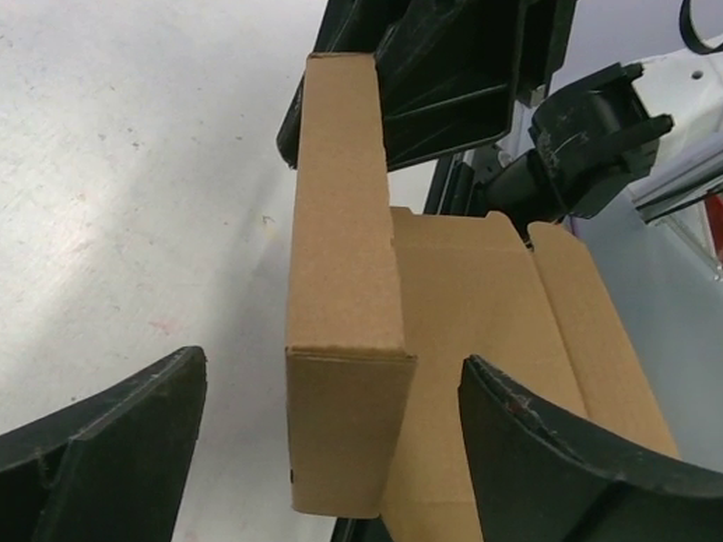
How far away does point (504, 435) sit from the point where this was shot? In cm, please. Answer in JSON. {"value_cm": 10.3}
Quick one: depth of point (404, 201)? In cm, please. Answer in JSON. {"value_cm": 43.7}
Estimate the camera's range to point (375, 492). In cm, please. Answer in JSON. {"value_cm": 14.2}
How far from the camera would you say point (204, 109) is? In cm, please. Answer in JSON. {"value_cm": 35.4}
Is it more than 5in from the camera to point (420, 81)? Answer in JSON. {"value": true}
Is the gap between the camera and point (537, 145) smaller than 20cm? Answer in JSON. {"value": false}
